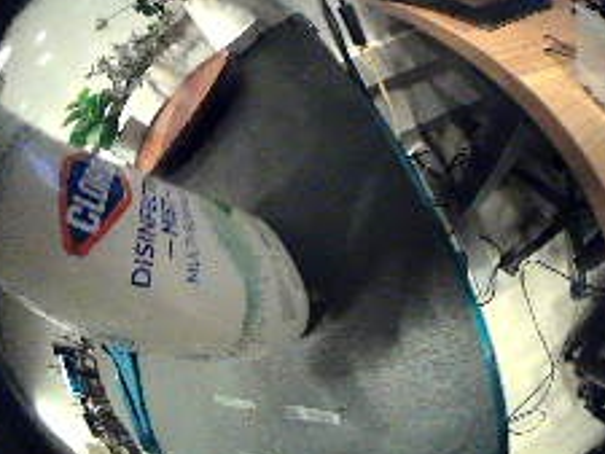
Checking pixel (x=272, y=350) against pixel (x=496, y=256), the farther from the camera turns out to be pixel (x=496, y=256).
The camera sees pixel (x=251, y=382) at a depth of 13 centimeters.
Of pixel (x=410, y=382) and pixel (x=197, y=47), the camera is farther from pixel (x=197, y=47).
Of pixel (x=372, y=20) and pixel (x=410, y=245), the one with the larger depth is pixel (x=372, y=20).
distance from pixel (x=272, y=350) to pixel (x=372, y=20) is roughly 67 centimeters
Straight-line distance, pixel (x=251, y=382) to pixel (x=410, y=382): 11 centimeters.
